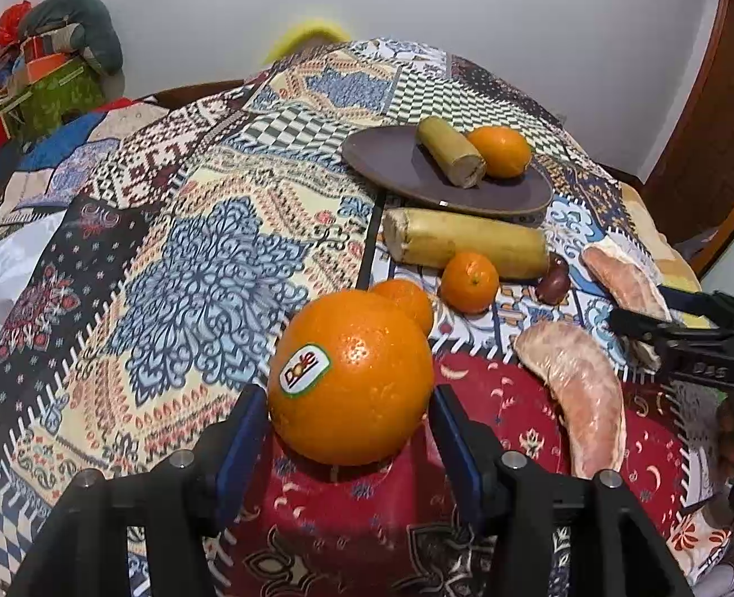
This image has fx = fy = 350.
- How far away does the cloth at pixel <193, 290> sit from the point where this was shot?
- Looks like 16.0cm.
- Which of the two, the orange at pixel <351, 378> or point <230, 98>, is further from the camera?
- Point <230, 98> is further.
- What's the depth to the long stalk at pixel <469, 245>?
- Approximately 20.1cm.
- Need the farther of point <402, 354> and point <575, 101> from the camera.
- Point <575, 101> is more distant.
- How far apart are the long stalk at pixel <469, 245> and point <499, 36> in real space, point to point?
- They're about 152.8cm apart.
